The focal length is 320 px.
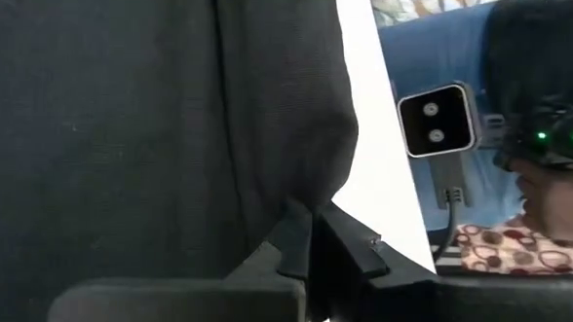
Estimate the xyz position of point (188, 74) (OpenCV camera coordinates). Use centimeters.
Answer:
(-3.4, -3.0, 11.0)

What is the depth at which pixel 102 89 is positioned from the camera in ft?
0.307

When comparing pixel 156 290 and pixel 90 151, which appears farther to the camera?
pixel 90 151

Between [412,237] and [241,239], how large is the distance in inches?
5.52

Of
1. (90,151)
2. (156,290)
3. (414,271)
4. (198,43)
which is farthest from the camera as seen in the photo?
(198,43)

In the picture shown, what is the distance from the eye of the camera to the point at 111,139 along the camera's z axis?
92 mm

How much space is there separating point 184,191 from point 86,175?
0.092 feet

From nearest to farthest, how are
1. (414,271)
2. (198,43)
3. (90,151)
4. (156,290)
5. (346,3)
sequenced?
(156,290)
(414,271)
(90,151)
(198,43)
(346,3)

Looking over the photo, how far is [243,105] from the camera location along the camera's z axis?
11.7cm

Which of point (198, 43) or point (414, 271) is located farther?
point (198, 43)

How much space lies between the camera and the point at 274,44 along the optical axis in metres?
0.118

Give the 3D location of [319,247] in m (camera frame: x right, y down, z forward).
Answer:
(0.010, 0.026, 0.093)

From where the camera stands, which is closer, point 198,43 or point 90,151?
point 90,151

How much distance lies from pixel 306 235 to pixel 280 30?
79 mm

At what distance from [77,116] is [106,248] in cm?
3.8

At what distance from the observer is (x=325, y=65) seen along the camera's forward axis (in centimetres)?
11.7

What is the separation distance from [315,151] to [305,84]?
0.97 inches

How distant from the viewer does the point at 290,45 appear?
0.117 metres

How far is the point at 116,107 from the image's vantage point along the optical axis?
95 millimetres

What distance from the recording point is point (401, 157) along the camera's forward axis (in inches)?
8.34

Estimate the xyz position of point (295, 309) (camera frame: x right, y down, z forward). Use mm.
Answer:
(1, 17, 35)

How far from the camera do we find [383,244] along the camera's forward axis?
2.87 inches

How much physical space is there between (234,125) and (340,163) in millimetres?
41
